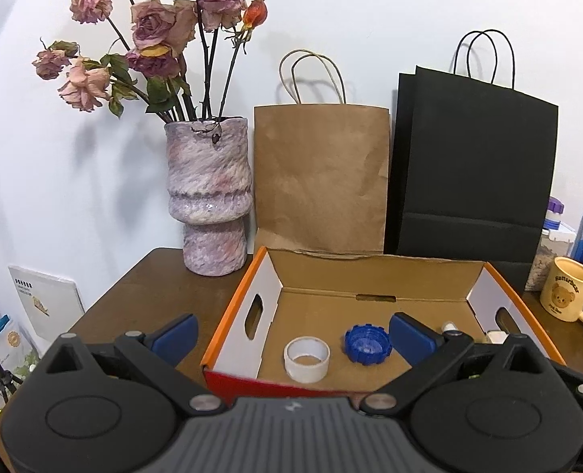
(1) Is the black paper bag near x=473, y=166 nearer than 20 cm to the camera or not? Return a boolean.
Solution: False
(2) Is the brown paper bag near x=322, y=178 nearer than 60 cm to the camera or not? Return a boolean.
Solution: True
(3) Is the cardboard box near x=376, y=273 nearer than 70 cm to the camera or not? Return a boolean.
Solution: True
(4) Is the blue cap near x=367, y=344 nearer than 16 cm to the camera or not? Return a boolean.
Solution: False
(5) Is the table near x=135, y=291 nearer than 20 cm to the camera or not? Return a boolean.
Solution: False
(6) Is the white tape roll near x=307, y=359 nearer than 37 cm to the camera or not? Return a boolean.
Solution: True
